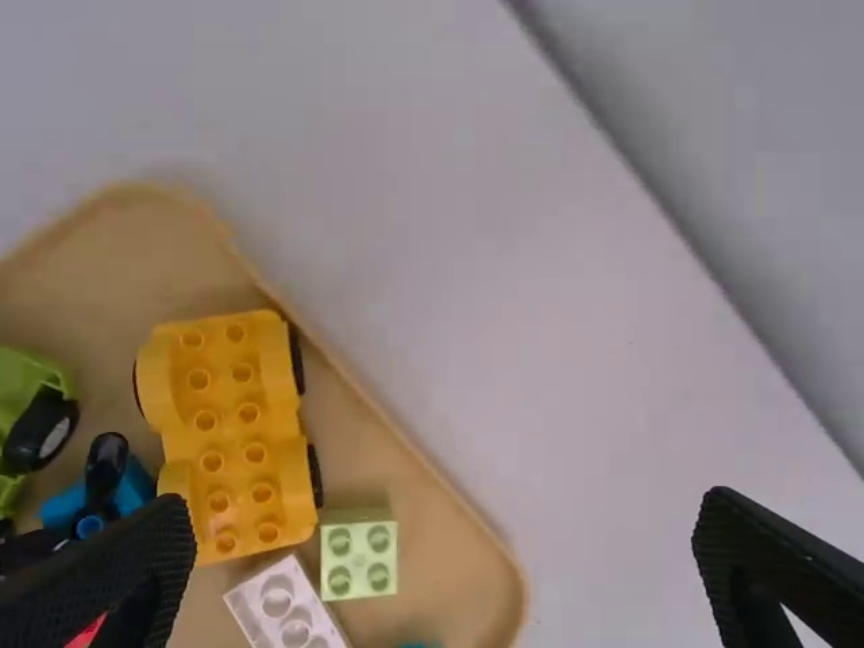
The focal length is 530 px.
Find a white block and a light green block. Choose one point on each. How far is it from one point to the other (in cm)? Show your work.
White block: pixel (286, 609), depth ≈ 22.2 cm
Light green block: pixel (361, 556), depth ≈ 22.4 cm
Offset across the image ≈ 3.8 cm
Depth offset = 22.4 − 22.2 = 0.2 cm
Total distance = √(offset across the image² + depth offset²) = √(3.8² + 0.2²) = 3.8 cm
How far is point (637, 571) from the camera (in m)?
0.276
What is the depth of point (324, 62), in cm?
24.7
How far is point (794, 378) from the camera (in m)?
0.315
